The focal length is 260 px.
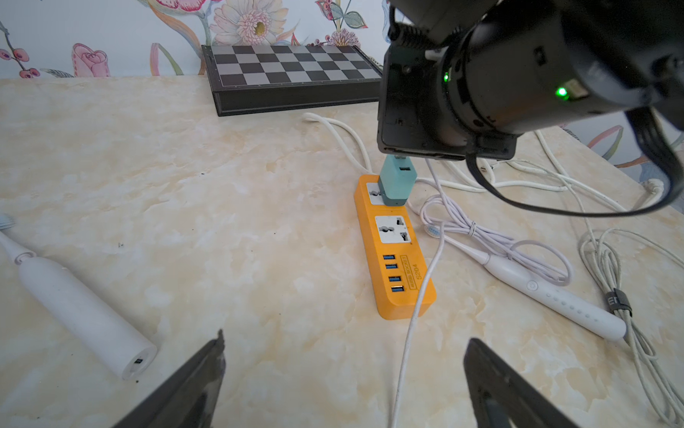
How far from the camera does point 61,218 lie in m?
0.26

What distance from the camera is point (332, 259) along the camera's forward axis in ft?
0.91

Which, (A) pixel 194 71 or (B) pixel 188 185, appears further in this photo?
(A) pixel 194 71

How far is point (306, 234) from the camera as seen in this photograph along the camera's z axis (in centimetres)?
29.2

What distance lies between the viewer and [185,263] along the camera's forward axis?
252 millimetres

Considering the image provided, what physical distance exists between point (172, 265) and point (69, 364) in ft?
0.29

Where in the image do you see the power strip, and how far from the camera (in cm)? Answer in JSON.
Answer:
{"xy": [396, 263], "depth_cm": 25.1}

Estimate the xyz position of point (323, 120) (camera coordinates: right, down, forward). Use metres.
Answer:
(-0.030, -0.146, 0.425)

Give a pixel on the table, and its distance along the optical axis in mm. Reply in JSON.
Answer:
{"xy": [219, 184], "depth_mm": 318}

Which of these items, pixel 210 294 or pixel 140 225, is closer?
pixel 210 294

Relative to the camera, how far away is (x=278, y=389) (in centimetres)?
20.3

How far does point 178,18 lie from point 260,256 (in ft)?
1.39

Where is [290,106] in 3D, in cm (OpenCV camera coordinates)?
(-8.8, -17.4, 44.3)

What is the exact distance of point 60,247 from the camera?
0.800ft

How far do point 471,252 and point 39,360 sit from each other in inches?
15.29

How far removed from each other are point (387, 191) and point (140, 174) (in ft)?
0.95

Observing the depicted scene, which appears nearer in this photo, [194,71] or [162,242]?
[162,242]

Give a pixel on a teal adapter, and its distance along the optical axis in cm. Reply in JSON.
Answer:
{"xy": [396, 184], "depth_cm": 27.4}

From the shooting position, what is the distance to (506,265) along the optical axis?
11.13 inches

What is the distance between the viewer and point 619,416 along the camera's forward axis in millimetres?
226
